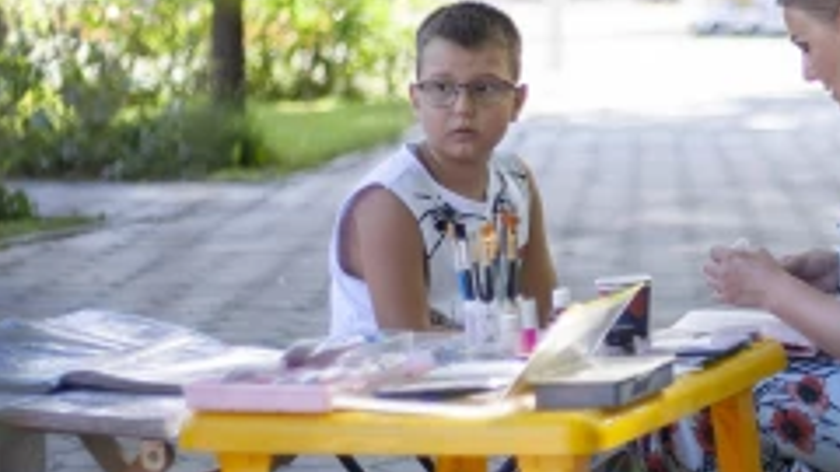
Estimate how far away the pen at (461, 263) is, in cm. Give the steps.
Edge pixels: (457, 220), (466, 302)
Actual size across the view ~ 15.3 cm
Size in the image = sqrt((466 - 457)**2 + (302 - 220)**2) = 82 px
Focal length ~ 2860 px
Depth = focal length * actual size / size in the image = 2860 * 15.3 / 82 = 533.6 cm
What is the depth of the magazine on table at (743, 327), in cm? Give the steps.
Edge pixels: (653, 340), (813, 347)
Actual size across the view ~ 28.5 cm
Size in the image = sqrt((813 - 653)**2 + (347 - 340)**2) = 160 px
Depth = focal length * actual size / size in the image = 2860 * 28.5 / 160 = 509.4 cm
